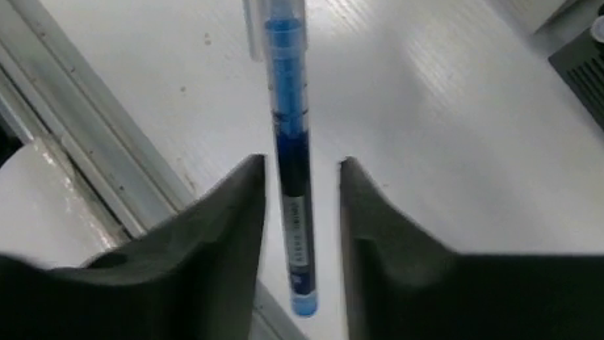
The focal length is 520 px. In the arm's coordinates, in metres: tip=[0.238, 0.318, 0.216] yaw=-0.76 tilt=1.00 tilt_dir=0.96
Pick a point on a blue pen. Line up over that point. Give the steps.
Blue pen: pixel (290, 145)
Going straight down, the gripper lands at: (301, 167)
Gap right in the image ≈ 0.001 m
Gap up in the image ≈ 0.006 m
Image right, in the arm's axes = (cos(yaw), sin(yaw)) = (cos(-0.76), sin(-0.76)) = (0.725, -0.689)
Image up, in the arm's axes = (-sin(yaw), cos(yaw)) = (0.689, 0.725)
Move = gap right × image right + gap up × image up = 0.001 × (0.725, -0.689) + 0.006 × (0.689, 0.725) = (0.005, 0.004) m
Target = tip + move = (0.238, 0.318) + (0.005, 0.004) = (0.243, 0.322) m
Length of the move = √(0.005² + 0.004²) = 0.006 m
Lined up already (within 0.02 m)? 0.006 < 0.02, so yes
